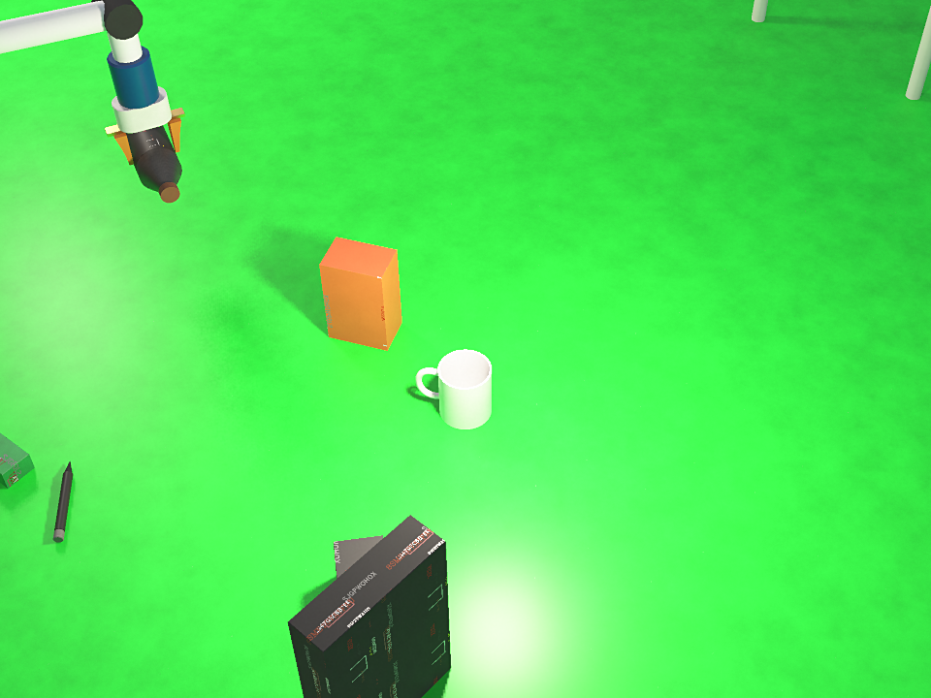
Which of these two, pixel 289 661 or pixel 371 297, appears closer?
pixel 289 661

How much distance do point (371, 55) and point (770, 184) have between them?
2.804ft

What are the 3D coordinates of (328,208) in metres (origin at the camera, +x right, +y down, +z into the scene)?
(-0.244, -0.249, 2.251)

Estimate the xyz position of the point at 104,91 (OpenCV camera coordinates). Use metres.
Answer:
(-0.715, -0.510, 2.508)

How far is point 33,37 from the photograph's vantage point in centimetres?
174.1

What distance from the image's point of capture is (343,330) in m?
2.005

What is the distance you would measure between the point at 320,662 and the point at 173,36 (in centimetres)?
169.1

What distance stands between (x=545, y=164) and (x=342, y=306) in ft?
1.862

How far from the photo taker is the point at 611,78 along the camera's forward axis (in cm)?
251.8

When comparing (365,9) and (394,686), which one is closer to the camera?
(394,686)

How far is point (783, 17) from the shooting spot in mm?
2661

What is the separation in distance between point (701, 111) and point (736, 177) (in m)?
0.208

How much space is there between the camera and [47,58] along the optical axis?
102.03 inches

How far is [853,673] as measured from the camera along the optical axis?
1.607 m

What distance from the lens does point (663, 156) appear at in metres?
2.342

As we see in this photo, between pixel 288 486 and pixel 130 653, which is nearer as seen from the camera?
pixel 130 653

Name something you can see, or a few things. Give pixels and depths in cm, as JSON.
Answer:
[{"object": "mug", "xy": [462, 400], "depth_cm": 184.7}]

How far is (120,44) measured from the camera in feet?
5.980
